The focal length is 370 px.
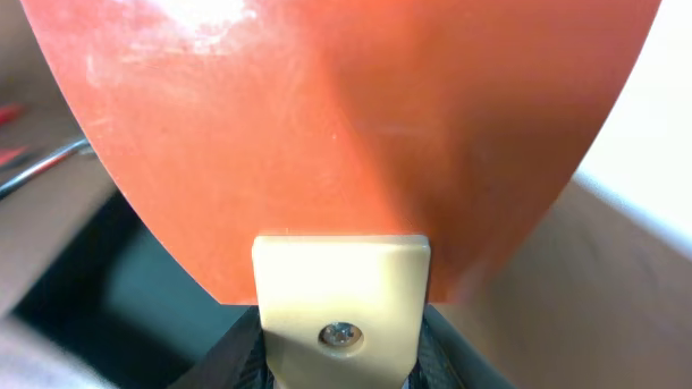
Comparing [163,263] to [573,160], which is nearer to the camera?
[573,160]

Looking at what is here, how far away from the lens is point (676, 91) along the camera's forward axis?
35.2 cm

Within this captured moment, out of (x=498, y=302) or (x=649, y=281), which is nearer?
(x=498, y=302)

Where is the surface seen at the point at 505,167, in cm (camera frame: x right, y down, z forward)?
(2.7, -0.5, 6.4)

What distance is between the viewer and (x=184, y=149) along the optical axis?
6.3cm

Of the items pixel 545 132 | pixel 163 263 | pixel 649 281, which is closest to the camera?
pixel 545 132

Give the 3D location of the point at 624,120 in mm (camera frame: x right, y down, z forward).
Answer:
(302, -80, 402)

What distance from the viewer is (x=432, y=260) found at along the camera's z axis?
2.81 inches

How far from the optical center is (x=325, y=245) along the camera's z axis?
68mm

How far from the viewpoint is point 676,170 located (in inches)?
16.17

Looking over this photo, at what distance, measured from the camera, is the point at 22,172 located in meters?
0.40

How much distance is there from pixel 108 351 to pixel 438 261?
38.6cm

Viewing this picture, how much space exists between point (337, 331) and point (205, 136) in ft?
0.16

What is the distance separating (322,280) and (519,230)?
0.04 m

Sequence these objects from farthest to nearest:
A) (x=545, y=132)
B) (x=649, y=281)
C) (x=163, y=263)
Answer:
(x=649, y=281) → (x=163, y=263) → (x=545, y=132)

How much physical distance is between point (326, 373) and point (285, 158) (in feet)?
0.17

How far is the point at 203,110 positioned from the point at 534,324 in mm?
452

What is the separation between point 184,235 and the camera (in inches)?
2.77

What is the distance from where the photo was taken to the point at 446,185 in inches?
2.55

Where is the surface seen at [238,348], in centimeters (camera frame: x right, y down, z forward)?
(-1.9, 2.8, 6.6)

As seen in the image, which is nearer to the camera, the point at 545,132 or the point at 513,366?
the point at 545,132

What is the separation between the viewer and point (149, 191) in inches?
2.63
